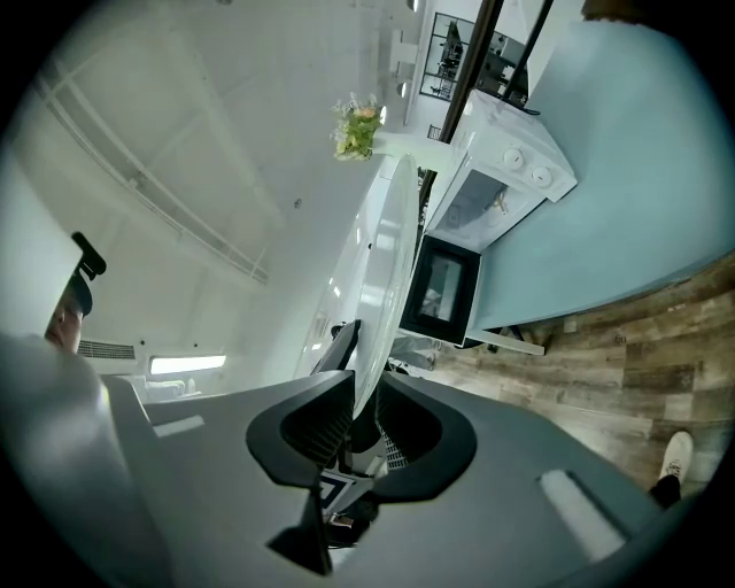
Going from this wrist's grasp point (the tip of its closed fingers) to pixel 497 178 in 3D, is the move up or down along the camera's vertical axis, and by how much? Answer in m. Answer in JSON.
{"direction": "up", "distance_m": 0.311}

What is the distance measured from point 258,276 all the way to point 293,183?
6.359 feet

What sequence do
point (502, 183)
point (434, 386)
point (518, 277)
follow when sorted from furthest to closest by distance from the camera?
point (502, 183) → point (518, 277) → point (434, 386)

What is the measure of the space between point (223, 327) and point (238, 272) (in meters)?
1.009

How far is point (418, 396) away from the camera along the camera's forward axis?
7.3cm

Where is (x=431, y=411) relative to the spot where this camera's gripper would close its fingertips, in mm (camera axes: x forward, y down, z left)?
(-45, -3, -33)

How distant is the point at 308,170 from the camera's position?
301.0 cm

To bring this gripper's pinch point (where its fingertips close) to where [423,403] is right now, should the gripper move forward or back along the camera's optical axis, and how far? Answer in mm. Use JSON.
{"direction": "back", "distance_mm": 39}

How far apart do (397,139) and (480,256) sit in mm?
482

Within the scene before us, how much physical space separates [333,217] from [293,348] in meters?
2.923

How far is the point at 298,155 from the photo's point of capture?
2.653 metres

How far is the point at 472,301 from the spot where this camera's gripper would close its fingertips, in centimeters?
57.4

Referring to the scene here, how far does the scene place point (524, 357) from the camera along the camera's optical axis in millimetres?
893

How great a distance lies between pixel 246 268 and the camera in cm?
267.6

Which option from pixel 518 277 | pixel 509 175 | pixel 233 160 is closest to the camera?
pixel 509 175

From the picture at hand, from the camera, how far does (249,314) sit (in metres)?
3.117

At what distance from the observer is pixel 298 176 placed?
113.34 inches

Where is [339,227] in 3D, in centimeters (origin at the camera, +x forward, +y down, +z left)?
(369.6, -140.4, 65.9)

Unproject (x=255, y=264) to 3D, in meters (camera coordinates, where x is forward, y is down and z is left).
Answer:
(2.874, -0.490, 2.111)

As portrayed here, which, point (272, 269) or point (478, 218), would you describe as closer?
point (478, 218)

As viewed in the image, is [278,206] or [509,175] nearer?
[509,175]

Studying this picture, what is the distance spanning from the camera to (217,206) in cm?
178.0

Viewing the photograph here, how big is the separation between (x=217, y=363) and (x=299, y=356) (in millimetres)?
1465

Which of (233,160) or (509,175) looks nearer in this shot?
(509,175)

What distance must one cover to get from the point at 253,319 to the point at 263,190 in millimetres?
2499

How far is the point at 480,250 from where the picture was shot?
566 mm

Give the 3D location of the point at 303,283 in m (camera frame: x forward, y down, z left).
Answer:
(3.412, -0.162, 1.333)
